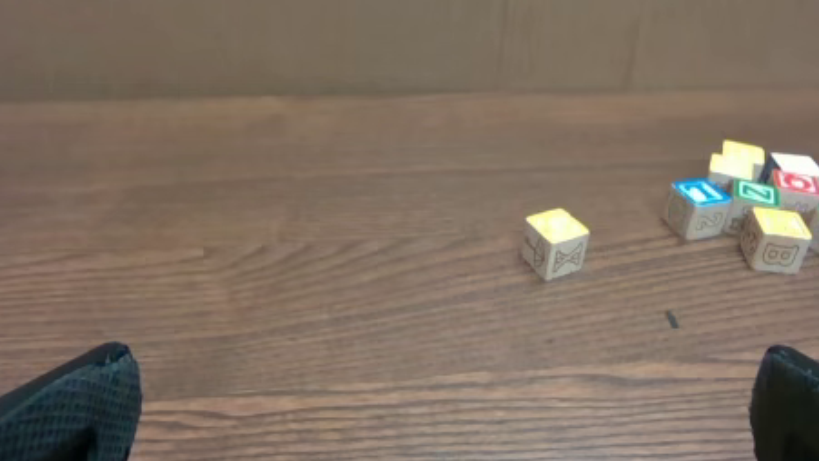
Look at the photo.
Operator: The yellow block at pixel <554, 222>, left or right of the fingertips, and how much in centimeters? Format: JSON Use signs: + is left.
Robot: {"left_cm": -7.4}
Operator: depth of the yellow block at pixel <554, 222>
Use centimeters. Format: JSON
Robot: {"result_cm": 37.5}
